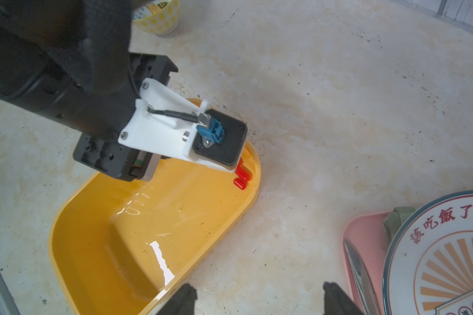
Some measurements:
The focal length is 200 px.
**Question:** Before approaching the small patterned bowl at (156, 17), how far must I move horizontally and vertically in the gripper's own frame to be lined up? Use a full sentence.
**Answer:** The in-plane displacement from the gripper axis to the small patterned bowl at (156, 17) amounts to 17.3 centimeters left and 15.5 centimeters up.

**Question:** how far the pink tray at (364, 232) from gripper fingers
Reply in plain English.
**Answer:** Straight-line range from the fingertips to the pink tray at (364, 232): 18.9 centimeters.

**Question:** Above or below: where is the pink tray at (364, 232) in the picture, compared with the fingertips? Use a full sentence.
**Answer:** The pink tray at (364, 232) appears above the fingertips in the picture.

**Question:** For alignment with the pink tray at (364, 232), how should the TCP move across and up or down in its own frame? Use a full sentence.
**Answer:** The in-plane displacement from the gripper axis to the pink tray at (364, 232) amounts to 12.2 centimeters right and 7.7 centimeters down.

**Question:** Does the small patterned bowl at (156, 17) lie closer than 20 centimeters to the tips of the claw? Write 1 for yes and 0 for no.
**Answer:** 0

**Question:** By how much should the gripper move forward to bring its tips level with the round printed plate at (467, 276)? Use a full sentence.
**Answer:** Counting only the direction the gripper points, the round printed plate at (467, 276) is ahead of the jaw tips by 7.7 centimeters.

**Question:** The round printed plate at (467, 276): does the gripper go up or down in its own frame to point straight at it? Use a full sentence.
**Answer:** In the tool frame, pointing straight at the round printed plate at (467, 276) requires the gripper to move down.

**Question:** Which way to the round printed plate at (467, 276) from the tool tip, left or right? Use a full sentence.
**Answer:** The round printed plate at (467, 276) is positioned to the gripper's right.

